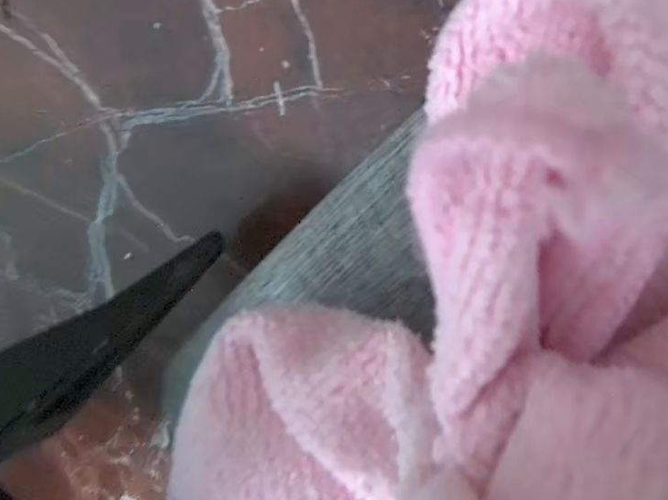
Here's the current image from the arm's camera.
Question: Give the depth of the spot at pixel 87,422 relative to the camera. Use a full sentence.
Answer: The spot at pixel 87,422 is at a depth of 11.9 inches.

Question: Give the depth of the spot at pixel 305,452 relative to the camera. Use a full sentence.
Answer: The spot at pixel 305,452 is at a depth of 4.5 inches.

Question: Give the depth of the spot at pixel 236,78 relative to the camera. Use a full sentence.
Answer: The spot at pixel 236,78 is at a depth of 7.3 inches.

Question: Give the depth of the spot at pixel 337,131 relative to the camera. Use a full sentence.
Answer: The spot at pixel 337,131 is at a depth of 6.9 inches.

